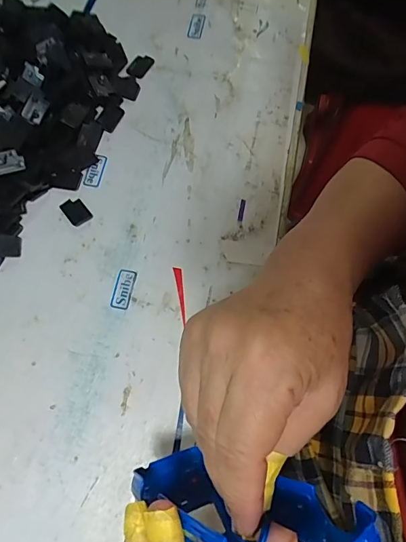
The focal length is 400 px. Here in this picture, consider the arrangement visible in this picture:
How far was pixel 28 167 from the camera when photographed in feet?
1.147

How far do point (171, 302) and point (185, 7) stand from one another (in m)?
0.331

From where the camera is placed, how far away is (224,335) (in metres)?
0.172

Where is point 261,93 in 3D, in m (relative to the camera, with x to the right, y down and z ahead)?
(0.058, -0.177, 0.393)

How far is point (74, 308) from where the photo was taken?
33.3 centimetres

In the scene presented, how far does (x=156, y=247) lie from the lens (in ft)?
1.138

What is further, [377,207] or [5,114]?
[5,114]

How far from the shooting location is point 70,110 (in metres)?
0.371

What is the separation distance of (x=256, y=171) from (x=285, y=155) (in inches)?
1.31

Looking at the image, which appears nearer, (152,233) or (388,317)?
(388,317)

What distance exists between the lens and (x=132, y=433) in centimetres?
30.4

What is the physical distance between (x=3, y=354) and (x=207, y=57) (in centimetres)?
33.7

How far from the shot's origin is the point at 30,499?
0.293 m

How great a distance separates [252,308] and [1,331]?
0.778 ft

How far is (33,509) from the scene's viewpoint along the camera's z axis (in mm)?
291

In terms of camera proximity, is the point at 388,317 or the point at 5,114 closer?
the point at 388,317

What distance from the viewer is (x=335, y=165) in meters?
1.000

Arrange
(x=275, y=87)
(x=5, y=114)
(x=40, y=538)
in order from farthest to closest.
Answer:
(x=275, y=87) → (x=5, y=114) → (x=40, y=538)

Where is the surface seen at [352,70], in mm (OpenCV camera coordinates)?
(260, -350, 680)

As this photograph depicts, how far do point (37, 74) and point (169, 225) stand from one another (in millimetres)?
179

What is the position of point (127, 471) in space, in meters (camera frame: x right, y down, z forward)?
(-0.053, 0.141, 0.297)

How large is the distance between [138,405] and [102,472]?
0.163 ft

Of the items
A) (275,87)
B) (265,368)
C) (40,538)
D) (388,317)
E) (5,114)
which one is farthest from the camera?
(275,87)
